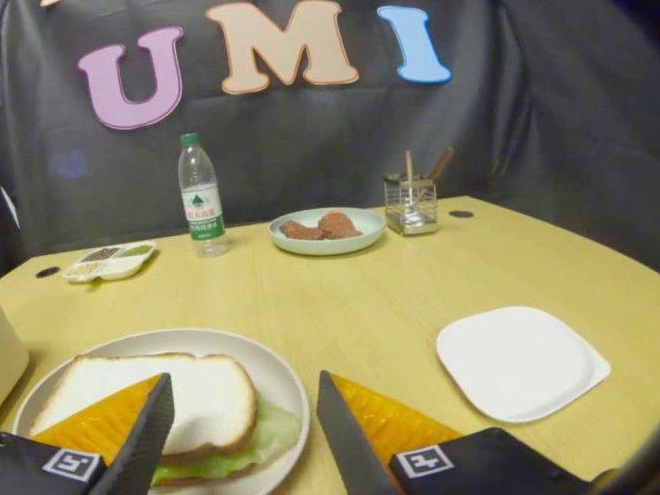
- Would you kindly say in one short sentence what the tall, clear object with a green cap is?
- It is a plastic bottle with a green and white label.
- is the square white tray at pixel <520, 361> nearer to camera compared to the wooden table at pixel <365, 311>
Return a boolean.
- true
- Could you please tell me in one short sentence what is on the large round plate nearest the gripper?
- A sandwich made with white bread and green lettuce is on that plate.
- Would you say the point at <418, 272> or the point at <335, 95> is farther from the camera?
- the point at <335, 95>
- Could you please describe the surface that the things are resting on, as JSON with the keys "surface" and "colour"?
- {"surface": "table", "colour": "light yellow-brown"}
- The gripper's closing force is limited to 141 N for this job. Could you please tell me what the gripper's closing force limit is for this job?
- 141 N
